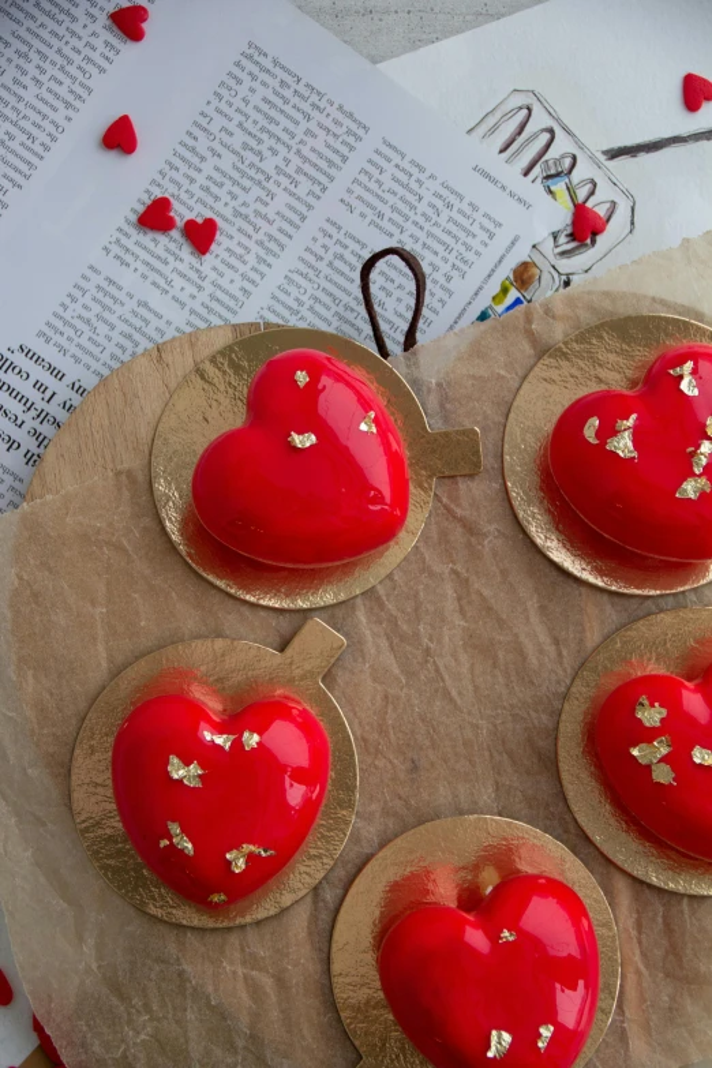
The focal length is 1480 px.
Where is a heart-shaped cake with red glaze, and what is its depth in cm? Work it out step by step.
Position in the image: (218, 791)
Opposite edges: (120, 813), (328, 769)
Span in pixels = sqrt((328 - 120)^2 + (813 - 769)^2) = 213 px
Physical span: about 6.0 cm
Distance = focal length * physical span / span in pixels = 1480 * 6.0 / 213 = 41.7 cm
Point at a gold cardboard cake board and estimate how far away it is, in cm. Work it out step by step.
Position in the image: (228, 409)
Opposite edges: (152, 467), (479, 469)
Span in pixels = sqrt((479 - 152)^2 + (469 - 467)^2) = 327 px
Physical span: about 10.1 cm
Distance = focal length * physical span / span in pixels = 1480 * 10.1 / 327 = 45.7 cm
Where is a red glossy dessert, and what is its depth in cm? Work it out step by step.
Position in the image: (304, 467)
Opposite edges: (247, 554), (362, 379)
Span in pixels = sqrt((362 - 247)^2 + (554 - 379)^2) = 209 px
Physical span: about 6.1 cm
Distance = focal length * physical span / span in pixels = 1480 * 6.1 / 209 = 43.2 cm
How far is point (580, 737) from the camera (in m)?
0.447
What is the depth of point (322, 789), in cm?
43.8
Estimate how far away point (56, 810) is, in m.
0.444
